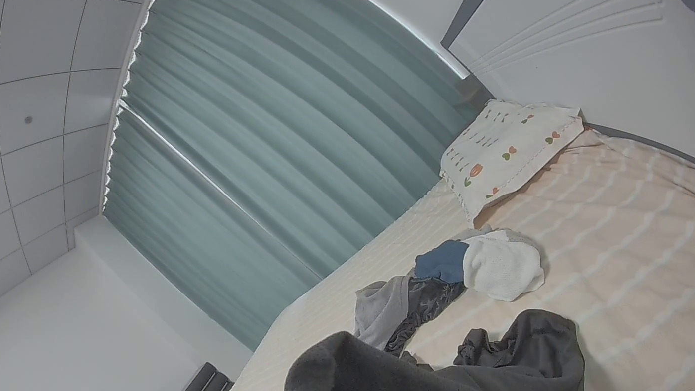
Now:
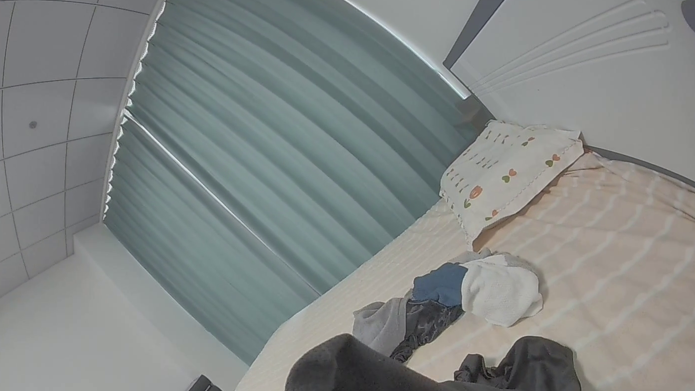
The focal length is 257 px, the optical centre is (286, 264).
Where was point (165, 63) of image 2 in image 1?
[160, 51]
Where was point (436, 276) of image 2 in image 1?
[438, 254]
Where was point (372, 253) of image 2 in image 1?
[373, 235]
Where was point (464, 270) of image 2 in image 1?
[465, 246]
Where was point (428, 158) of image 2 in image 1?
[427, 139]
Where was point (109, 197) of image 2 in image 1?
[108, 188]
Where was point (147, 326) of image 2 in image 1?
[151, 316]
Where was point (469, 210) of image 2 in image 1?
[470, 189]
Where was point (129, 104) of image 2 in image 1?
[124, 94]
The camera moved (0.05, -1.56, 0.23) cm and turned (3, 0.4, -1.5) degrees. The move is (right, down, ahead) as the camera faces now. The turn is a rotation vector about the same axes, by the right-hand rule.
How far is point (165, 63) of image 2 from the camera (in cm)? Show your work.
Match in image 1: (160, 51)
Lens distortion: too large to triangulate
Depth by eye ≈ 167.2 cm
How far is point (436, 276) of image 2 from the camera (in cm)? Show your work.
Match in image 1: (438, 254)
Lens distortion: too large to triangulate
Depth by eye ≈ 54.1 cm
